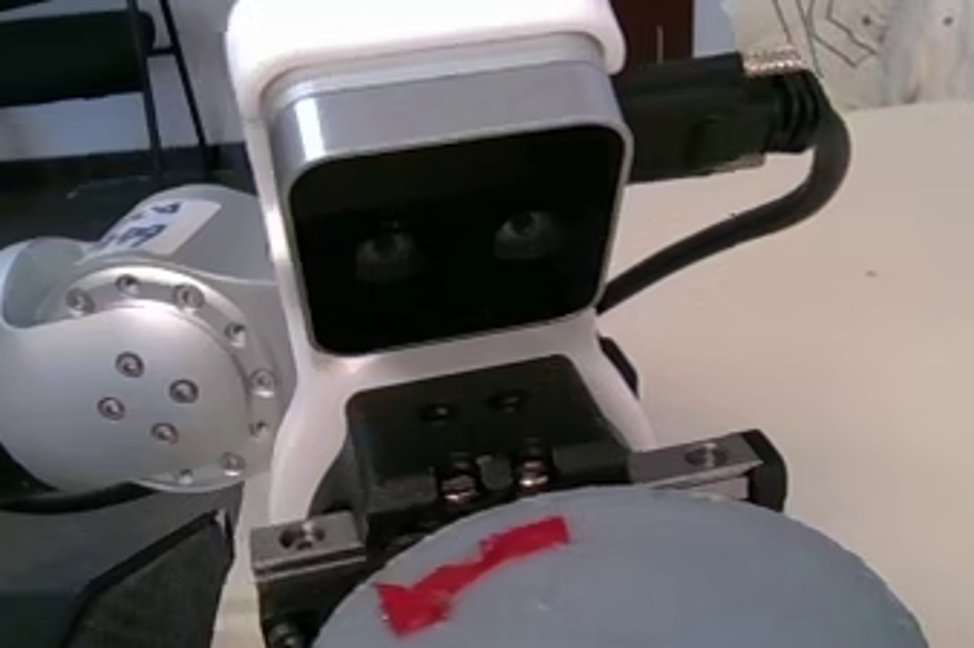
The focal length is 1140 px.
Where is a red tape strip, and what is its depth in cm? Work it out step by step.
Pixel: (419, 606)
Endpoints: (383, 614), (568, 534)
Size in the image = √((568 − 383)² + (614 − 534)²) = 202 px
True size ≈ 1.6 cm
Depth = focal length × true size ÷ size in the image = 1140 × 1.6 ÷ 202 = 9.0 cm
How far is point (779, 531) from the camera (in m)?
0.093
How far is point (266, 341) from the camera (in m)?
0.231
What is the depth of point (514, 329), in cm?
16.6
